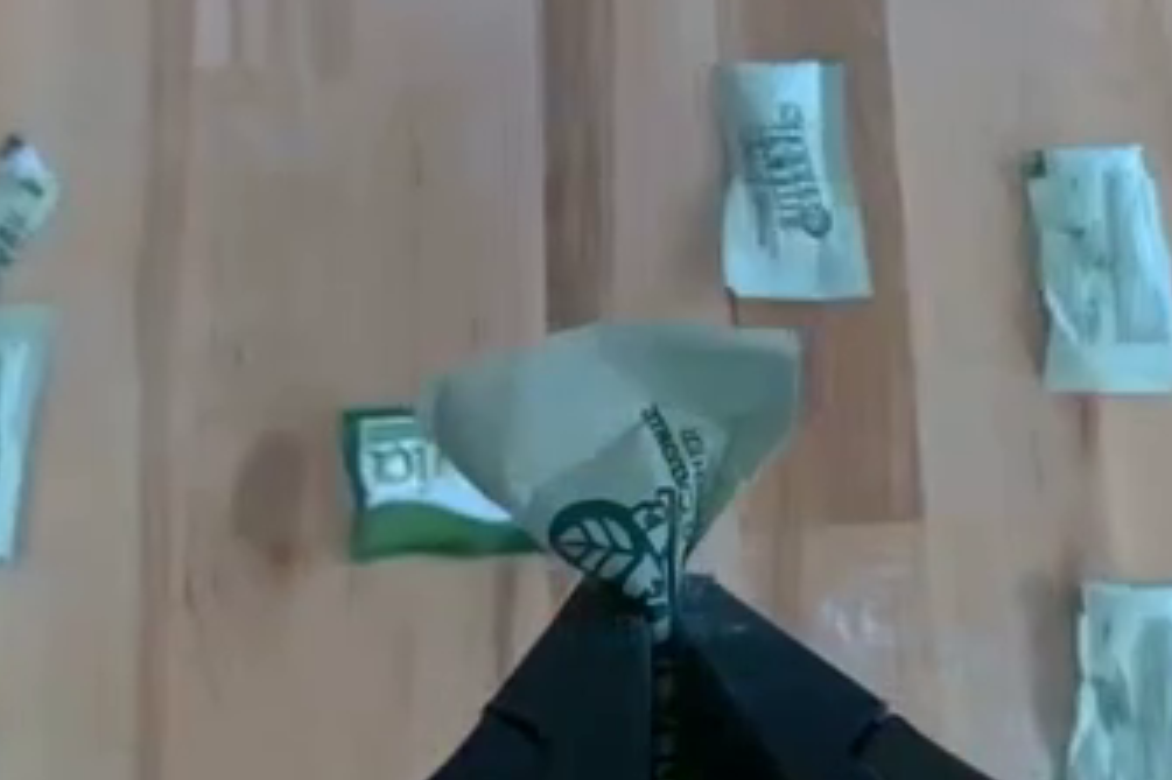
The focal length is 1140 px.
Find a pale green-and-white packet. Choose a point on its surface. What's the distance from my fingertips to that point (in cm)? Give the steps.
Where the fingertips would meet: pixel (664, 613), depth: about 10.9 cm
Pale green-and-white packet: pixel (1093, 201), depth: about 27.4 cm
Ahead = object depth - fingertip depth = 27.4 - 10.9 = 16.5 cm
Right of the fingertips: about 12.0 cm
Down from the fingertips: about -7.1 cm
Total distance = sqrt(ahead^2 + right^2 + down^2) = sqrt(16.5^2 + 12.0^2 + (-7.1)^2) = 21.6 cm
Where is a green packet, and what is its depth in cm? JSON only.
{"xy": [425, 515], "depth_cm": 25.8}
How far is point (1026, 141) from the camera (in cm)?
28.0
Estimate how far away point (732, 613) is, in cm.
9.5
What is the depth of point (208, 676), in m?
0.26
